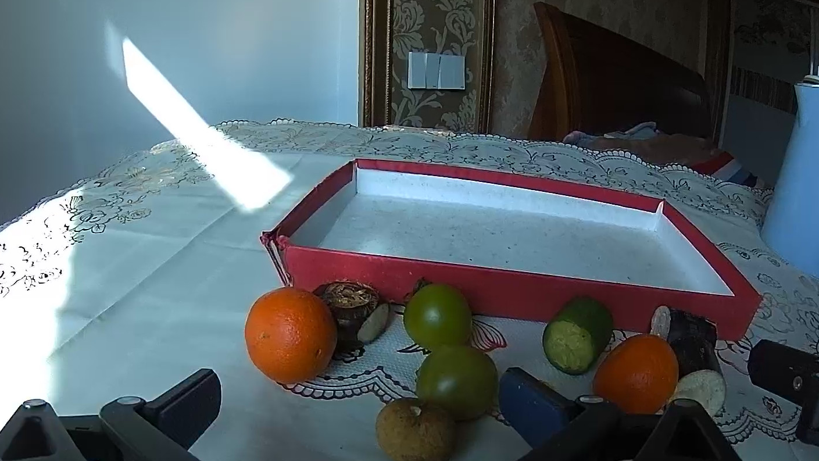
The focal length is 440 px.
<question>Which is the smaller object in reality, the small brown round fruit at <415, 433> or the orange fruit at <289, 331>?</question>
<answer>The small brown round fruit</answer>
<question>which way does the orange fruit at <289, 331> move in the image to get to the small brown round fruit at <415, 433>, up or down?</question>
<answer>Down</answer>
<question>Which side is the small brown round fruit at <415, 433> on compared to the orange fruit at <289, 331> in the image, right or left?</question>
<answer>Right</answer>
